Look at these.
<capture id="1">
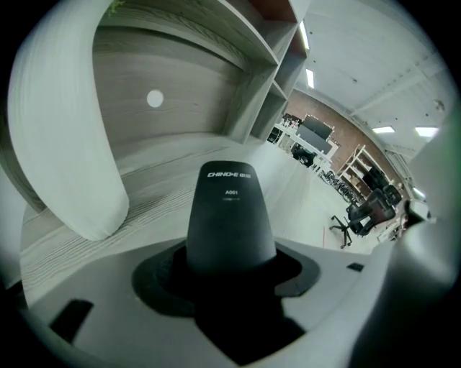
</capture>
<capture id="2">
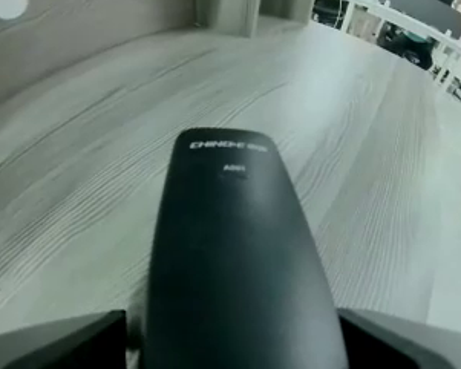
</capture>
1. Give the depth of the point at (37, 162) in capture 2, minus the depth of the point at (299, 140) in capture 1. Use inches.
-69.6 inches
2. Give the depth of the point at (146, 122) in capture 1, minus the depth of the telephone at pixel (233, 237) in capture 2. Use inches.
4.8 inches
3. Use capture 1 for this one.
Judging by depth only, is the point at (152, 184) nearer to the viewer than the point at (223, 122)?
yes
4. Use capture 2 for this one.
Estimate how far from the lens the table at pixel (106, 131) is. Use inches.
6.9 inches
